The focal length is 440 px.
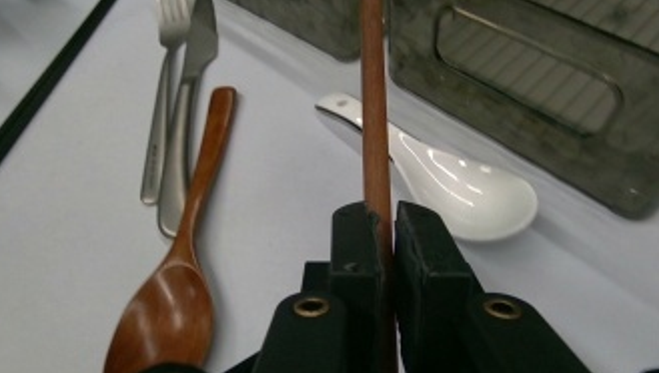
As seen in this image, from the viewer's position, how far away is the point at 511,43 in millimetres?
175

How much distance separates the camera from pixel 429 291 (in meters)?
0.07

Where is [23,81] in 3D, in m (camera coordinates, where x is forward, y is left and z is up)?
(0.311, 0.215, 0.074)

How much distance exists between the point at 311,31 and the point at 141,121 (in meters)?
0.12

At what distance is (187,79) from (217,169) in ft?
0.25

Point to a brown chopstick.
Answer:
(373,85)

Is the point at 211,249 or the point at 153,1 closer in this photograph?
the point at 211,249

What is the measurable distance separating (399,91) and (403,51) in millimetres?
29

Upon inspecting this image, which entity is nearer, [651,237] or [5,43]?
[651,237]

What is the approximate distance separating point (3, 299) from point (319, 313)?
21.4 centimetres

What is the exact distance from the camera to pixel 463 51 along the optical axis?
0.647 feet

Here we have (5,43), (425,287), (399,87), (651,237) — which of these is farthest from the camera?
(5,43)

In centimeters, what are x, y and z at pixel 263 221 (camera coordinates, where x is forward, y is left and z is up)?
(21.3, 3.2, -1.7)

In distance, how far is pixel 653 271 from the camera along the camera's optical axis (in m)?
0.17

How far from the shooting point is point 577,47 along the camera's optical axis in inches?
6.12

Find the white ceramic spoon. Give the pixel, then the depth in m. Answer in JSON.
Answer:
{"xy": [459, 185], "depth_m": 0.196}

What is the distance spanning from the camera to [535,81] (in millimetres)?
178

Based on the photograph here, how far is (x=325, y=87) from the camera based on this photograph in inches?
10.26

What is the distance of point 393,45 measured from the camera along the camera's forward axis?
23.0cm
